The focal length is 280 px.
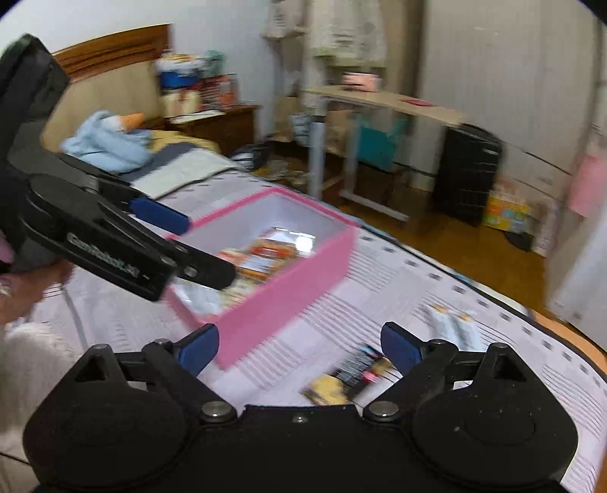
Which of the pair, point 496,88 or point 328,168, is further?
point 328,168

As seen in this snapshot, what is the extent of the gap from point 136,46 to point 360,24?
1.193 metres

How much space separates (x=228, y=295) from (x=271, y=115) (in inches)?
72.35

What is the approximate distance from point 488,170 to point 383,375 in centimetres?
135.8

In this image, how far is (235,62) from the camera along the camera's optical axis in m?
1.416

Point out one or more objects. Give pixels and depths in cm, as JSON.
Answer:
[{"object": "blue plush toy", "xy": [110, 141], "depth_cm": 79.3}, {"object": "black packet", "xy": [353, 376], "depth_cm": 34.3}, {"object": "box", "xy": [288, 291], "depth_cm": 37.7}]

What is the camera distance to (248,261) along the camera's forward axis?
0.429 m

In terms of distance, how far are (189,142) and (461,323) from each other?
3.838 ft

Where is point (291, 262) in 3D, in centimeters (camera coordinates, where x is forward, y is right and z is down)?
(44.7, -1.2, -0.2)

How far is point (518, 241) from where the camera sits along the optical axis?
1309 millimetres

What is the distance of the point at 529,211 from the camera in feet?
4.144

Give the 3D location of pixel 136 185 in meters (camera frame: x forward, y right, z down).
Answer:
(0.809, -0.542, -0.261)

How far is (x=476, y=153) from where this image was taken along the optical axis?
3.814ft

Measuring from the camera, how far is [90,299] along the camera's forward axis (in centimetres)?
44.2

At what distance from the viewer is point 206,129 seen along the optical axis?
118.5 cm

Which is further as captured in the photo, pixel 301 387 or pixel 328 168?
pixel 328 168

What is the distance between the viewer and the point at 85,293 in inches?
17.85

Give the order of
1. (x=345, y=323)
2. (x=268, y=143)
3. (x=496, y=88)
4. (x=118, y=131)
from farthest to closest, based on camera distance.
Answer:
(x=268, y=143), (x=496, y=88), (x=118, y=131), (x=345, y=323)
